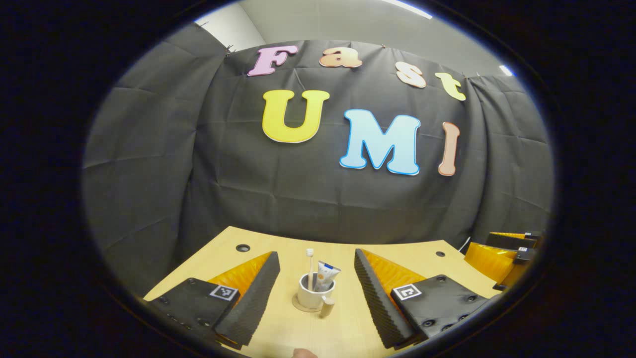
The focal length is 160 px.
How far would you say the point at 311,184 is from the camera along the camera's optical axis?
0.800m

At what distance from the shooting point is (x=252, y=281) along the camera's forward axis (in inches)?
3.26

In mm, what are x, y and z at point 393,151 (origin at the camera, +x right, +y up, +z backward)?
(394, 178, -743)

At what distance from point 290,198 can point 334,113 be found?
56.8 cm

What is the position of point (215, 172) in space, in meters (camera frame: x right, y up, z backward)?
(-0.616, 0.059, -0.801)

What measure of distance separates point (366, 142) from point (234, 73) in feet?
3.527

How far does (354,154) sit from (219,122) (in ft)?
2.775

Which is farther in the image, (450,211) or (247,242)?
(450,211)

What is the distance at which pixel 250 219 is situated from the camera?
81.6 cm

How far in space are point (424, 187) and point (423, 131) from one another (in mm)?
362

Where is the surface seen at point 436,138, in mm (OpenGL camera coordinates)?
(676, 280, -687)

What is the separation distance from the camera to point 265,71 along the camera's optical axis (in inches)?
29.68

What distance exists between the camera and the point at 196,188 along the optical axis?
0.809 meters

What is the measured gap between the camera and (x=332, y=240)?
0.812m

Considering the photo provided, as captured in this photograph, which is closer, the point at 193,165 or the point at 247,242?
the point at 247,242

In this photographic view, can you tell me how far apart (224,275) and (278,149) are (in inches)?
30.48

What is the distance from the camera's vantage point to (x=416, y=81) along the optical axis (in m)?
0.643

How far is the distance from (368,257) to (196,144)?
114.2cm

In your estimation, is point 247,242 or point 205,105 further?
point 205,105

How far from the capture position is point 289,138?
79.1 cm

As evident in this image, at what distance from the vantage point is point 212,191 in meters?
0.809
